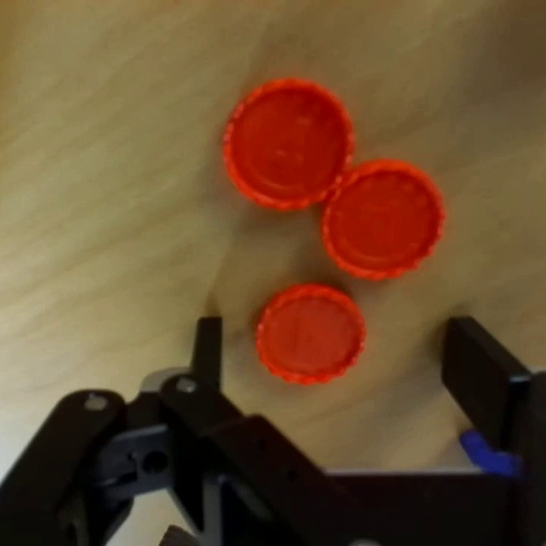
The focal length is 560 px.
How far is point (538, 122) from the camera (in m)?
0.14
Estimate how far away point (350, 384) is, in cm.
17.4
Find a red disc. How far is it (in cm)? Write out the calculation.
Pixel: (290, 126)
Endpoints: (262, 205), (313, 83)
Apparent span = sqrt((313 - 262)^2 + (205 - 83)^2) = 132 px
Actual span: about 3.1 cm
Depth = focal length * actual span / apparent span = 560 * 3.1 / 132 = 13.2 cm
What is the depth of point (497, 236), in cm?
15.1
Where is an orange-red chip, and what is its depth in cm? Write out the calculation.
Pixel: (384, 207)
Endpoints: (348, 270), (419, 170)
Apparent span = sqrt((419 - 348)^2 + (270 - 170)^2) = 123 px
Actual span: about 3.1 cm
Depth = focal length * actual span / apparent span = 560 * 3.1 / 123 = 14.1 cm
